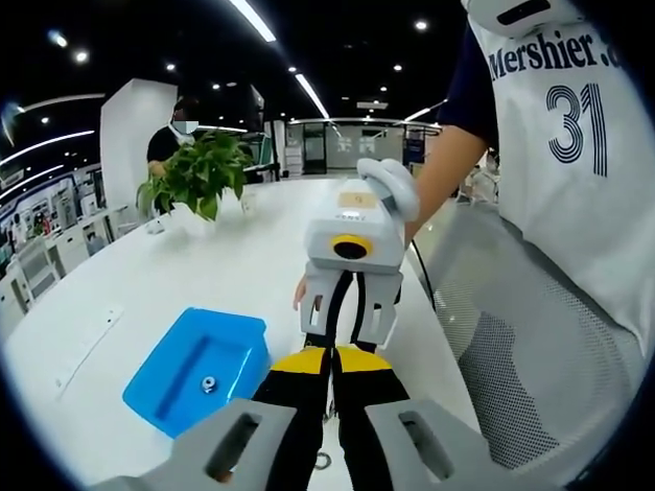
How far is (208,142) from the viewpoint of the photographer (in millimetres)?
578

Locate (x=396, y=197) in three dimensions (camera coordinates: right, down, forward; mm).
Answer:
(51, -36, 156)

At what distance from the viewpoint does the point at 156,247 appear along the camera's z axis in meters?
0.578

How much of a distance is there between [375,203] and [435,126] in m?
6.219

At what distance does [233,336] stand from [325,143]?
5430 millimetres

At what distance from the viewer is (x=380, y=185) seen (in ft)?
0.536

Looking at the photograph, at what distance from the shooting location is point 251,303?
0.342m

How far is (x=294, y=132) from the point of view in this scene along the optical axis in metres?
4.916

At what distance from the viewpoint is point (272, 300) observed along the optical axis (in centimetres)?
35.1

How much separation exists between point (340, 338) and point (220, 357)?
16.0 cm

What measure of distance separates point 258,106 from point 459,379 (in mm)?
2069

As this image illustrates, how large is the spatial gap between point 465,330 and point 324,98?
5444 mm

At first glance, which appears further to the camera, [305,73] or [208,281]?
[305,73]

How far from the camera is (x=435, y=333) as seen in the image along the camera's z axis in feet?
0.861

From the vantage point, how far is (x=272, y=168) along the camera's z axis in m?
1.775

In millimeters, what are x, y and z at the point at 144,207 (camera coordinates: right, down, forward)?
(-540, -115, 478)

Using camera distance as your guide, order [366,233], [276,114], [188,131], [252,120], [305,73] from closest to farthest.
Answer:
[366,233]
[188,131]
[252,120]
[305,73]
[276,114]

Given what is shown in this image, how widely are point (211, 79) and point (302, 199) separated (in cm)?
348.4

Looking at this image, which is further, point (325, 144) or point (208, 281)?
point (325, 144)

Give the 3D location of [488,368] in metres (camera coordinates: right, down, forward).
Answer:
(0.214, 0.162, 0.199)

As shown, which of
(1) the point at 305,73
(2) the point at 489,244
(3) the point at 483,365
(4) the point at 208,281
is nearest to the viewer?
(3) the point at 483,365

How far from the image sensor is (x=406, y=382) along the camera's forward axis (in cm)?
20.0
